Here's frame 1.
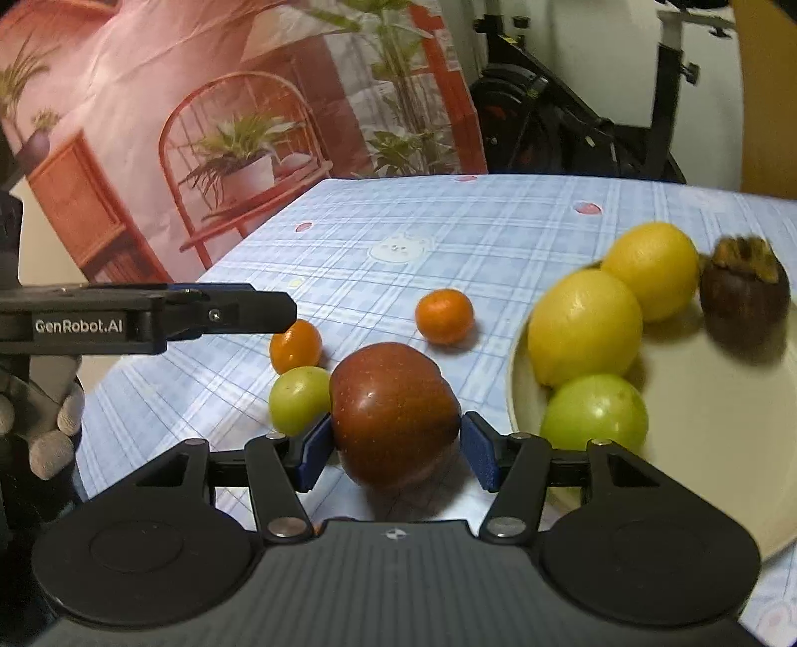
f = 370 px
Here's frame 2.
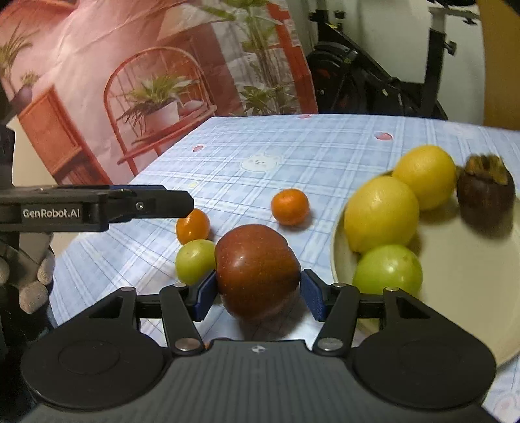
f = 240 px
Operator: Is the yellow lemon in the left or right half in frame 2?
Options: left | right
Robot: right
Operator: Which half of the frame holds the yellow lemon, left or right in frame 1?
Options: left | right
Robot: right
